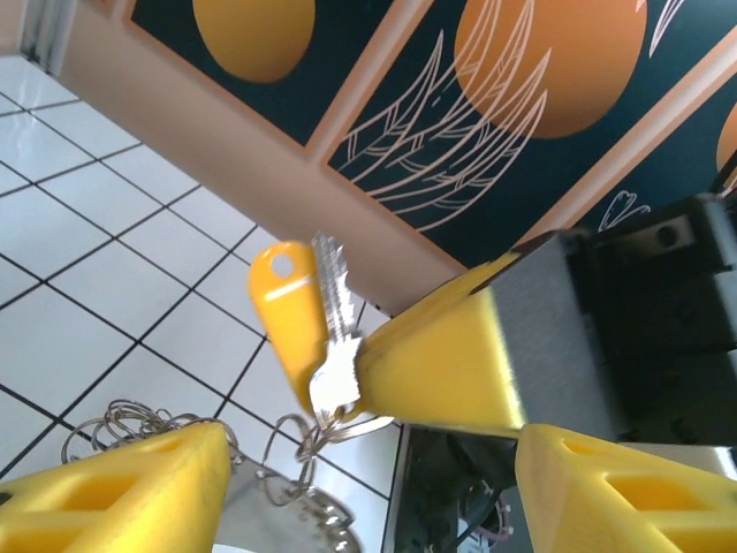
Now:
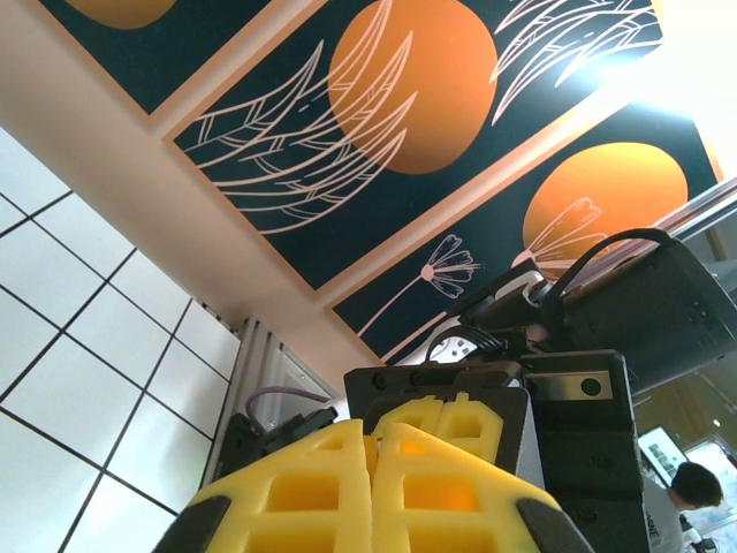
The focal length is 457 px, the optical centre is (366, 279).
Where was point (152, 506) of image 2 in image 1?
[356, 484]
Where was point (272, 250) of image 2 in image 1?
[432, 245]
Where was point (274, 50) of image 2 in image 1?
[399, 55]
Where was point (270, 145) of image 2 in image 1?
[411, 145]
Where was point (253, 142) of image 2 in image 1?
[396, 146]
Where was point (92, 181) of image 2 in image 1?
[271, 215]
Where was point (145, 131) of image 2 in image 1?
[304, 162]
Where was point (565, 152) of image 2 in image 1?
out of view
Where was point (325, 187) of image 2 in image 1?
[471, 172]
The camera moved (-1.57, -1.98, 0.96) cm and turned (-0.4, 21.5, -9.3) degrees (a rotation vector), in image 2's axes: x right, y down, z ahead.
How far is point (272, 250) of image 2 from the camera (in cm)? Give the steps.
Match in image 1: (432, 245)
Lens distortion: small
Without the rotation = (432, 245) rotated by (0.4, -21.5, 9.3) degrees = (264, 238)
Disparity in y = 238 − 250 = -12 px
Pixels from centre = 238 − 279 = -41 px
Depth = (focal length × move down − pixels from centre × move ahead) ÷ disparity = (457 × (-1.98) − (-41) × 0.96) ÷ (-12) = (-904.86 − (-39.36)) ÷ (-12) = -865.5 ÷ (-12) = 72.1 cm
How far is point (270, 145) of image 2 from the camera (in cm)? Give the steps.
Match in image 1: (411, 145)
Lens distortion: small
Without the rotation = (411, 145) rotated by (0.4, -21.5, 9.3) degrees = (259, 133)
Disparity in y = 133 − 145 = -12 px
Pixels from centre = 133 − 279 = -146 px
Depth = (focal length × move down − pixels from centre × move ahead) ÷ disparity = (457 × (-1.98) − (-146) × 0.96) ÷ (-12) = (-904.86 − (-140.16)) ÷ (-12) = -764.7 ÷ (-12) = 63.7 cm
